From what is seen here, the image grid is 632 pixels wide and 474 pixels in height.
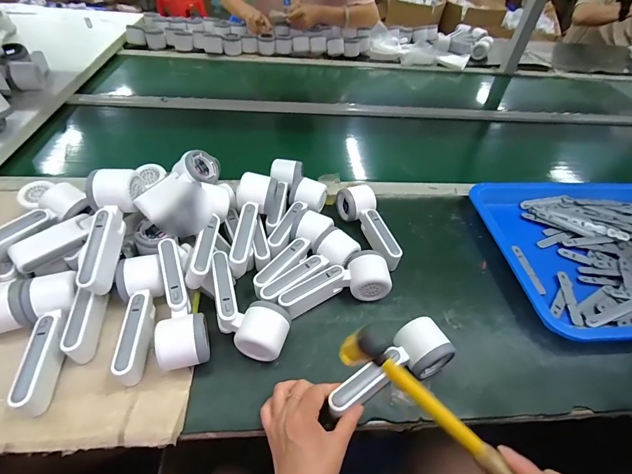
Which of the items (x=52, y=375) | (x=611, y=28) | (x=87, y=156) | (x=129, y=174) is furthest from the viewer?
(x=611, y=28)

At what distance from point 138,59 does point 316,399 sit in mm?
1303

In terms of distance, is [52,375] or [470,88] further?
[470,88]

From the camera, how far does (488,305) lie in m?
0.52

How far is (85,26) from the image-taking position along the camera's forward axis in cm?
120.4

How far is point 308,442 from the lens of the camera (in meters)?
0.33

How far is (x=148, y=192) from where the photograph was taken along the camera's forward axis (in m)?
0.48

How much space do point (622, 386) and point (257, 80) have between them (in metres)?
1.36

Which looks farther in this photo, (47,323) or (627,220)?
(627,220)

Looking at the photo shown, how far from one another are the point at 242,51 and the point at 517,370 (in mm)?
1202

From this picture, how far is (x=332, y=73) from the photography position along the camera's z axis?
1.27m

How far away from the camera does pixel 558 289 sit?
53.2 centimetres

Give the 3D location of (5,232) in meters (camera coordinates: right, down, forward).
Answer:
(-0.412, -0.006, 0.456)

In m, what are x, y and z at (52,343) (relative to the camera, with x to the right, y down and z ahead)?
(-0.303, 0.123, 0.396)

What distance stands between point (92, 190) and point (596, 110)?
1.81 meters

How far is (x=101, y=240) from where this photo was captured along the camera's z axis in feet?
1.41

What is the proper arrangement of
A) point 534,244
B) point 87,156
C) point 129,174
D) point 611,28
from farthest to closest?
point 611,28
point 87,156
point 534,244
point 129,174

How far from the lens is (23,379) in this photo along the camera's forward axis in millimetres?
363

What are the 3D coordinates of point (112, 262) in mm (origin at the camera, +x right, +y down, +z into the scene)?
(-262, 33, 445)

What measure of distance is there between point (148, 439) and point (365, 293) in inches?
12.10

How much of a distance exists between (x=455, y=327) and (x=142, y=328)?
41.0 centimetres

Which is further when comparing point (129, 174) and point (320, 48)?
point (320, 48)

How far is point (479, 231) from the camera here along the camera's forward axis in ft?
2.04
